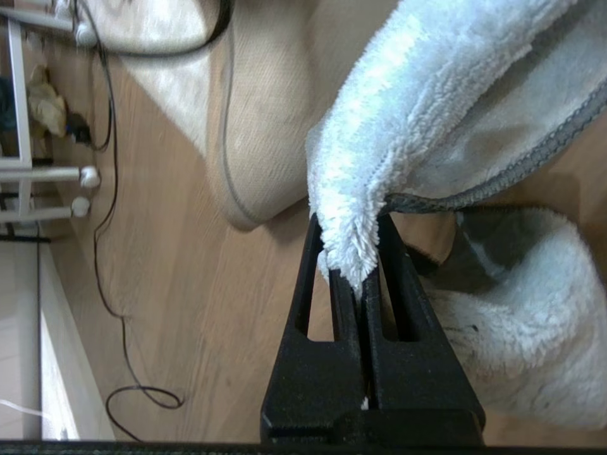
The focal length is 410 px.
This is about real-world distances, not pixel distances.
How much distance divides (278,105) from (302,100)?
23 mm

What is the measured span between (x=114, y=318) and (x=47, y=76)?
913 mm

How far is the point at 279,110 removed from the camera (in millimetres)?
320

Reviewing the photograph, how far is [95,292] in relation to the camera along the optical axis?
1177 mm

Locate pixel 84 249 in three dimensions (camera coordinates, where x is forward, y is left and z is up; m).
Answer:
(1.234, 0.656, -0.067)

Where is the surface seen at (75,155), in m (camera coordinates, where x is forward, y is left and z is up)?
(1.211, 0.669, 0.211)

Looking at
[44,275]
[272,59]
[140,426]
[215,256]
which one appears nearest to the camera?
[272,59]

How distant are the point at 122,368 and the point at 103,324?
0.170 meters

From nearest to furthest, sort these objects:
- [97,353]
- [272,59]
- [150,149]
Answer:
[272,59], [150,149], [97,353]

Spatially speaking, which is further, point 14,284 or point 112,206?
point 14,284

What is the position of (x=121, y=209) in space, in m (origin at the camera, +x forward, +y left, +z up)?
(0.956, 0.423, 0.042)

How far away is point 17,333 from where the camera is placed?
183.5 centimetres

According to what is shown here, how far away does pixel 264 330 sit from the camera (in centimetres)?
55.7

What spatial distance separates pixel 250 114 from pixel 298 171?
0.204 ft

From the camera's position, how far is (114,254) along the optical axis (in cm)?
102.4

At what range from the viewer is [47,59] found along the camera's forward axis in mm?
1396

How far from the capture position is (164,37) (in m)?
0.658

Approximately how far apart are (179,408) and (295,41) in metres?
0.736

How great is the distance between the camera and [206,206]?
0.647m

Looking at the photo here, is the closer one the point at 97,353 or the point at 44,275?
the point at 97,353

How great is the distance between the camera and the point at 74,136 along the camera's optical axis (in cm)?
112.1

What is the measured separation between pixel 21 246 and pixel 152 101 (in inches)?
53.28
